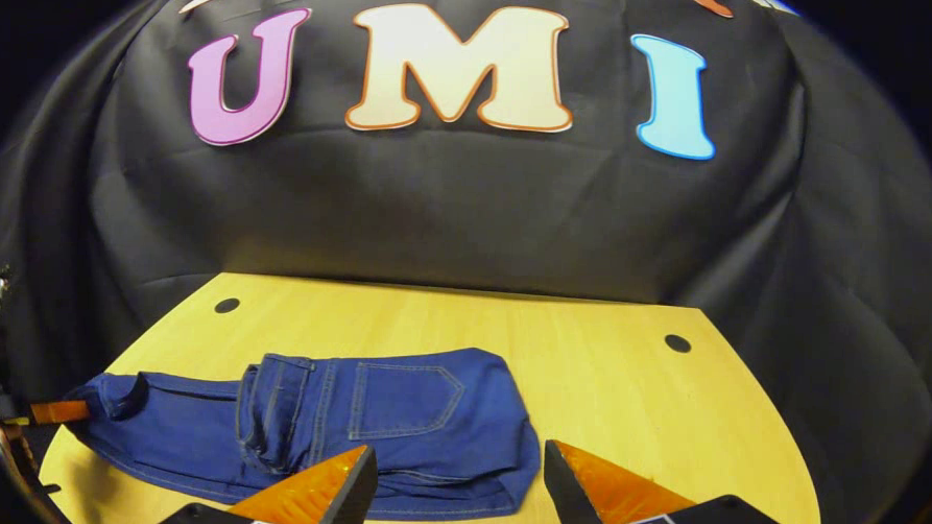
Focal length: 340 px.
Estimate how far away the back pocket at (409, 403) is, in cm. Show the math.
Real size ≈ 12.4 cm
Edge pixels: (352, 400), (456, 406)
Size in the image = √((456 - 352)² + (406 - 400)²) = 104 px
Depth = focal length × real size / size in the image = 340 × 12.4 / 104 = 40.5 cm
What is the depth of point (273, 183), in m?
0.543
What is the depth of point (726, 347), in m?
0.577
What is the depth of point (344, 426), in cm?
34.0
